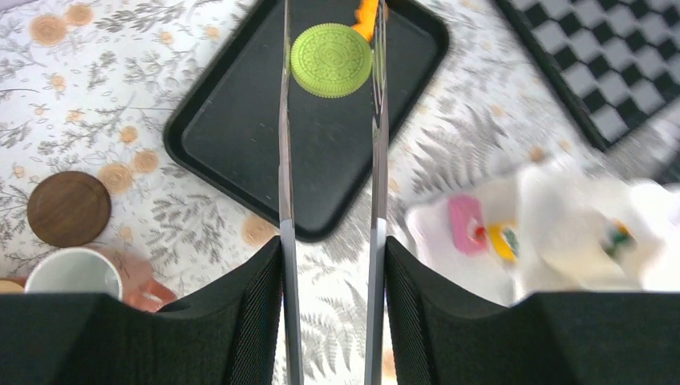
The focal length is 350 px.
Tell me the distance between the camera and the cakes seen at (465, 224). In centimetres, please. Just the number. -> 40.9
I'm checking: the point at (18, 83) further than 80 cm from the camera? Write 1 for yes and 0 for no. -> 0
How much distance separates the camera from the point at (259, 177)? In centimetres, please. Just the number. -> 43.2
Between the cakes seen at (465, 224) and the three-tier stand seen at (577, 241), how far is it? In centimetres, please. Just the number. -> 12.1
In terms of distance to the camera, which is greater: the three-tier stand seen at (577, 241) or the point at (335, 188)? -> point at (335, 188)
Depth reading at the point at (208, 59)? In centimetres, please. Just the number. -> 43.8
